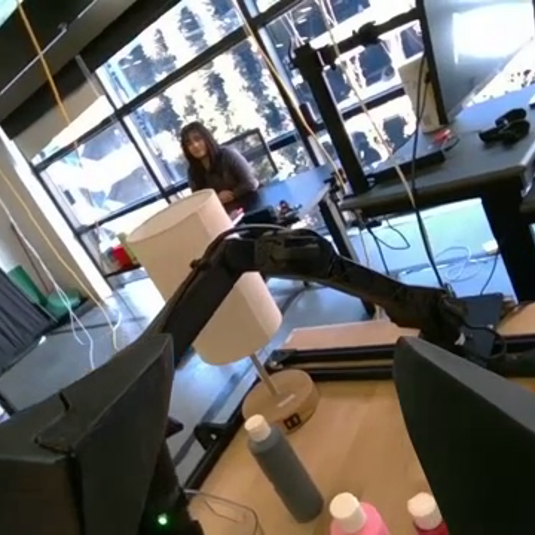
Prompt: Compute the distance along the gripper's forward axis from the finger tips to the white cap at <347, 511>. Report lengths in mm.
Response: Approximately 237 mm

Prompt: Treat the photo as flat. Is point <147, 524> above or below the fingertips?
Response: Below

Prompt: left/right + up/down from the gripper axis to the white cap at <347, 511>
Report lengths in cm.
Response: Right by 8.8 cm and down by 29.6 cm

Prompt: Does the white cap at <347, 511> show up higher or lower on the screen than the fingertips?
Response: Lower

